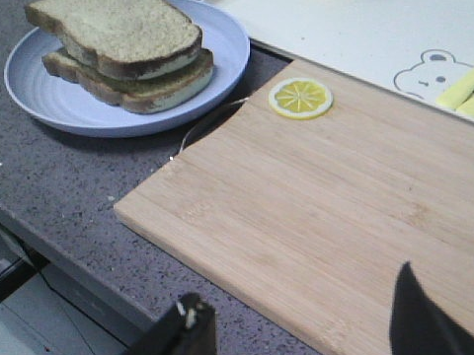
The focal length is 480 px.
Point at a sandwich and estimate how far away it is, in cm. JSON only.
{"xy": [133, 52], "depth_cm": 42.0}
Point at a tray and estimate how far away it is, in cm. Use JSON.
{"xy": [406, 33], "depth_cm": 55.1}
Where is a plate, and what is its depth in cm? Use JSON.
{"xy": [57, 102], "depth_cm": 45.7}
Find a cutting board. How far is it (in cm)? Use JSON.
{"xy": [300, 215], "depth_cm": 35.0}
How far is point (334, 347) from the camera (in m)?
0.28
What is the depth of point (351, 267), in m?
0.32
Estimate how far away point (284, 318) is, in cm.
29.8
